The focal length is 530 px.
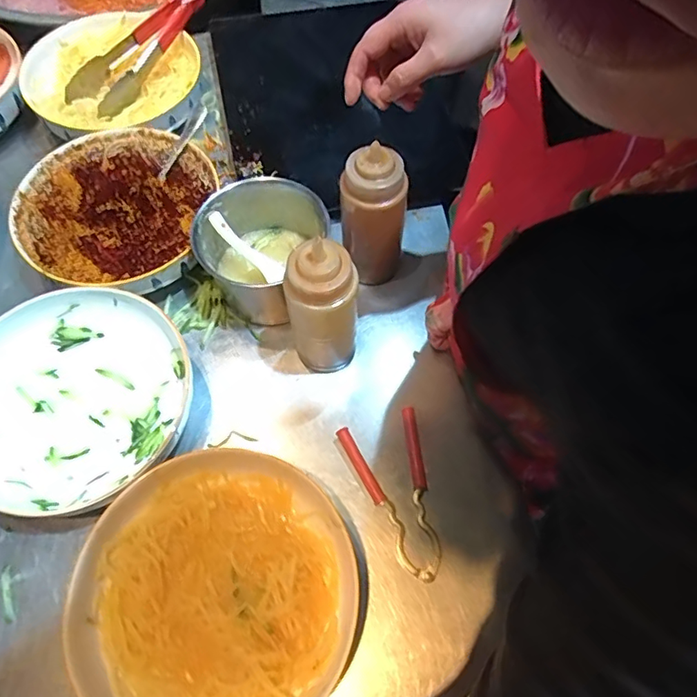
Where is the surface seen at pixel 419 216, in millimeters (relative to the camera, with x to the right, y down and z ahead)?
(92, -171, 683)

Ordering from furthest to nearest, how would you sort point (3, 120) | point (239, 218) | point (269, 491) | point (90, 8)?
point (90, 8) > point (3, 120) > point (239, 218) > point (269, 491)

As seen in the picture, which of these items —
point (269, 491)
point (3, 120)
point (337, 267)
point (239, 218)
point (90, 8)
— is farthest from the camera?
point (90, 8)

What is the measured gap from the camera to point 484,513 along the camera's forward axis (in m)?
0.51

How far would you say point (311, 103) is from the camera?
28.91 inches

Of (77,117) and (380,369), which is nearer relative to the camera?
(77,117)

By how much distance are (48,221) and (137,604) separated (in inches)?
16.67

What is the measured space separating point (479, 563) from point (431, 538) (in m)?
0.05

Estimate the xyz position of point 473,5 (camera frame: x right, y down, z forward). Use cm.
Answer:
(9.9, -27.1, 41.7)

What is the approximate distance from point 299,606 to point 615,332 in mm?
353

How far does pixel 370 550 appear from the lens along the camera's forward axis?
19.60 inches

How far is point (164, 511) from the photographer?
0.48 meters

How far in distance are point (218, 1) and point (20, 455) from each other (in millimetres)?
743

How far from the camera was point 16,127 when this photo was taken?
71.5 centimetres

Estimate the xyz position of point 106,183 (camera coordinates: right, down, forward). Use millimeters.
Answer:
(-290, -197, 630)

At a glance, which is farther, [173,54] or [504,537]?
[173,54]

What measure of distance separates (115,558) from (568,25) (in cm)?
49.8

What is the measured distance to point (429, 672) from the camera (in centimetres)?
45.1

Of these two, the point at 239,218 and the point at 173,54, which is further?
the point at 173,54

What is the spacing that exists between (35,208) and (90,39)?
308 mm

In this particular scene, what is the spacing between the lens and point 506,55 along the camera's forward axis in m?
0.29

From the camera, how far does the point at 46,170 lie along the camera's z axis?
2.046 feet

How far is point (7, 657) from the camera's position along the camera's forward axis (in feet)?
1.49
